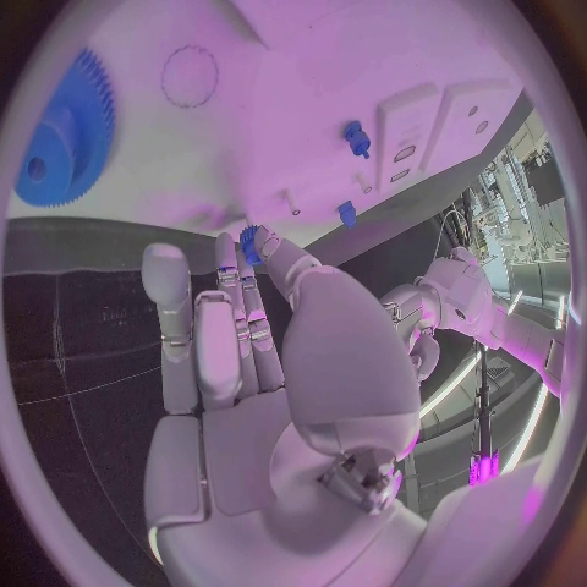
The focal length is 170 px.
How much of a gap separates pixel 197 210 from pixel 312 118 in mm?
96

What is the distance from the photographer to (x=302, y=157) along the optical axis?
10.5 cm

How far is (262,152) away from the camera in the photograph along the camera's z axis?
8.9 cm

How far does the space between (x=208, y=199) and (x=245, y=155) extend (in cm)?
3.9

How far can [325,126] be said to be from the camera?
8.4 cm

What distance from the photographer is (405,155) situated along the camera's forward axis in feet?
0.38

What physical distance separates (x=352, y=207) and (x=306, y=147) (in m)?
0.11

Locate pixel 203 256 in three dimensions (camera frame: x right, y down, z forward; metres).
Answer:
(-0.100, -0.035, 0.178)

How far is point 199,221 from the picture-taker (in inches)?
4.80

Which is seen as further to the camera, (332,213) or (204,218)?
(332,213)

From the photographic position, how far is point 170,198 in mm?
86

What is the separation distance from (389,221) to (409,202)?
80 mm

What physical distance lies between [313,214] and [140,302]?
2.153 ft

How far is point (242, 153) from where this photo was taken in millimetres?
85

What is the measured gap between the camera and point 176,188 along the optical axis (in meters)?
0.08

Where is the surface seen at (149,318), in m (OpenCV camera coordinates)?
(-0.522, 0.077, 0.490)

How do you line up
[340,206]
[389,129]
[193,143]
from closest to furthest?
1. [193,143]
2. [389,129]
3. [340,206]

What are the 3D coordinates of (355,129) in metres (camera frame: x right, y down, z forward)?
(0.047, -0.091, 0.087)

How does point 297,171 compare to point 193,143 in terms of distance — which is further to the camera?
point 297,171

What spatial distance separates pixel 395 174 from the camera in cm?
14.2

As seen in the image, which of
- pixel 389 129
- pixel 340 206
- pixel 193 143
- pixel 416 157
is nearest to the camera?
pixel 193 143

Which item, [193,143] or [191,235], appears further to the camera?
[191,235]

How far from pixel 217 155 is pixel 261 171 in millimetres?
35
